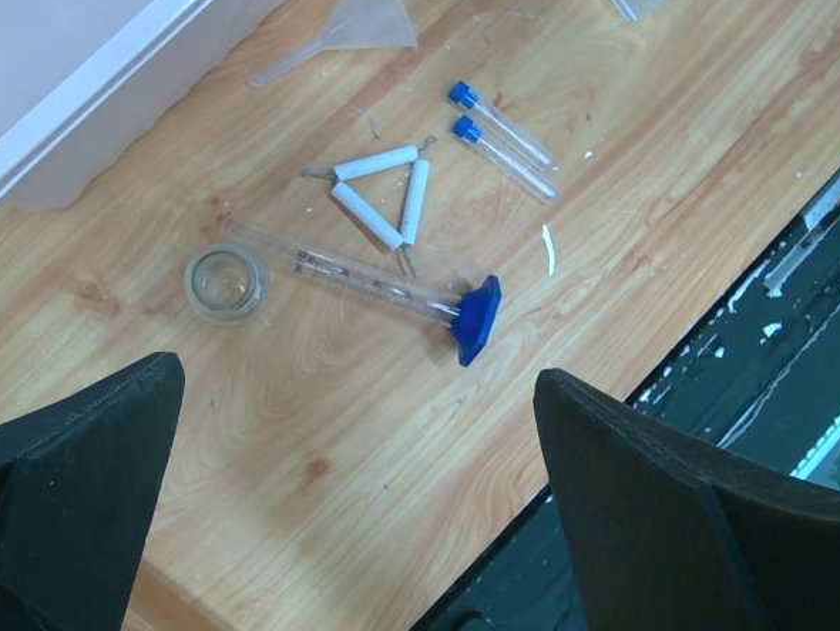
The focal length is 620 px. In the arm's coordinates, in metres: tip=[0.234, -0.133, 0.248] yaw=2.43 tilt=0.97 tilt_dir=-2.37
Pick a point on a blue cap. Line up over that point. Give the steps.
Blue cap: pixel (479, 302)
Going straight down, the gripper lands at: (310, 357)
Offset right in the image ≈ 0.095 m
Offset up in the image ≈ 0.035 m
Image right, in the arm's axes = (cos(yaw), sin(yaw)) = (cos(2.43), sin(2.43)) = (-0.757, 0.653)
Image up, in the arm's axes = (-sin(yaw), cos(yaw)) = (-0.653, -0.757)
Move = offset right * image right + offset up * image up = 0.095 * (-0.757, 0.653) + 0.035 * (-0.653, -0.757) = (-0.095, 0.036) m
New position = tip + move = (0.234, -0.133) + (-0.095, 0.036) = (0.139, -0.097) m
Length of the move = sqrt((-0.095)^2 + 0.036^2) = 0.102 m
Lined up to begin with (within 0.02 m)? 0.102 >= 0.02, so no
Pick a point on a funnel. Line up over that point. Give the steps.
Funnel: pixel (370, 22)
Going straight down, the gripper lands at: (310, 357)
Offset right in the image ≈ 0.030 m
Offset up in the image ≈ 0.208 m
Image right, in the arm's axes = (cos(yaw), sin(yaw)) = (cos(2.43), sin(2.43)) = (-0.757, 0.653)
Image up, in the arm's axes = (-sin(yaw), cos(yaw)) = (-0.653, -0.757)
Move = offset right * image right + offset up * image up = 0.030 * (-0.757, 0.653) + 0.208 * (-0.653, -0.757) = (-0.159, -0.138) m
New position = tip + move = (0.234, -0.133) + (-0.159, -0.138) = (0.075, -0.271) m
Length of the move = sqrt((-0.159)^2 + (-0.138)^2) = 0.211 m
Lined up to begin with (within 0.02 m)? 0.211 >= 0.02, so no
